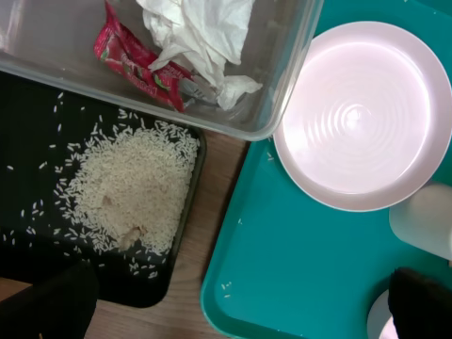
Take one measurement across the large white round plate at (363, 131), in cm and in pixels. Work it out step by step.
Actual size ≈ 19.0 cm
Edges: (334, 207), (405, 30)
Apparent size = √((405 − 334)² + (207 − 30)²) = 191 px
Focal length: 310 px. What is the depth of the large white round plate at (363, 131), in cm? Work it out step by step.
Depth = focal length × actual size ÷ apparent size = 310 × 19.0 ÷ 191 = 30.8 cm
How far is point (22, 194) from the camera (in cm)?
30.5
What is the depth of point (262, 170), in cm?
32.1
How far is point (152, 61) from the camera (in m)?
0.254
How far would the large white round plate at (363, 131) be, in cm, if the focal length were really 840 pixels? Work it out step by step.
Depth = focal length × actual size ÷ apparent size = 840 × 19.0 ÷ 191 = 83.6 cm
